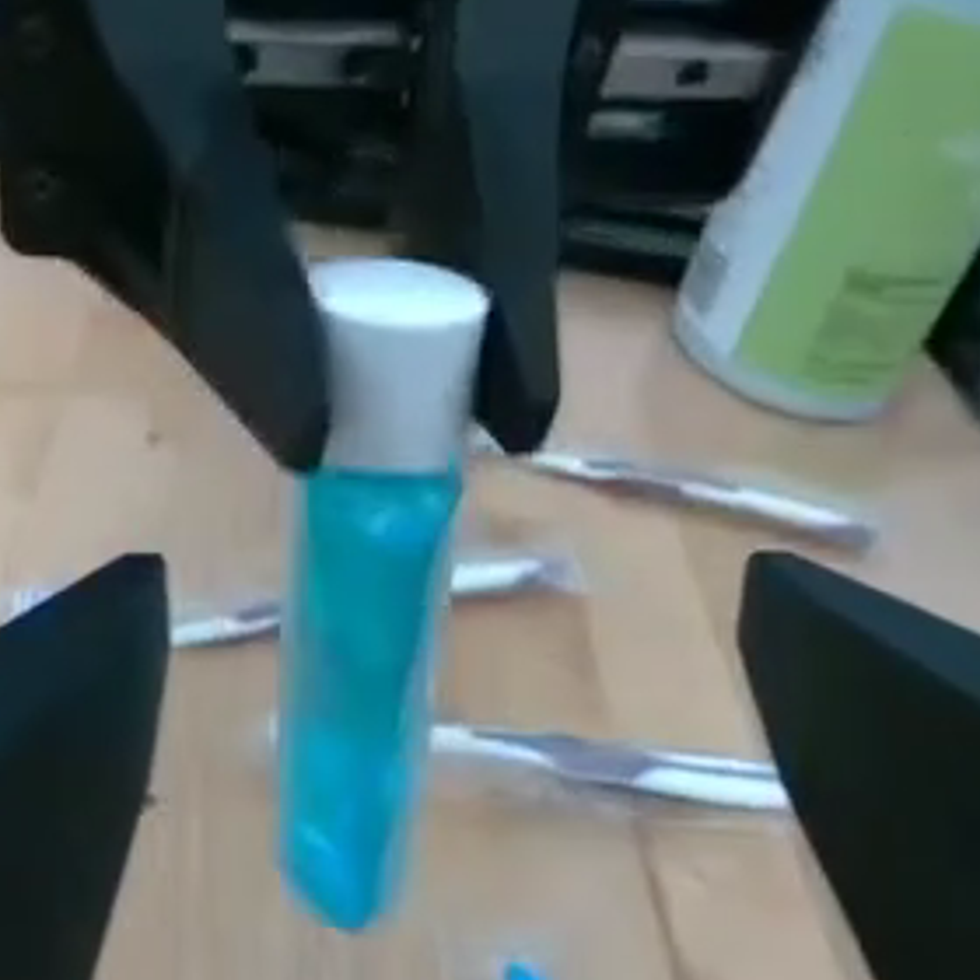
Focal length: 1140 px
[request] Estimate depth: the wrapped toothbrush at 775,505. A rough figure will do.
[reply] 44 cm
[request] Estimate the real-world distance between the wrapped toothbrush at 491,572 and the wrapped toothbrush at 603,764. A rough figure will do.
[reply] 8 cm
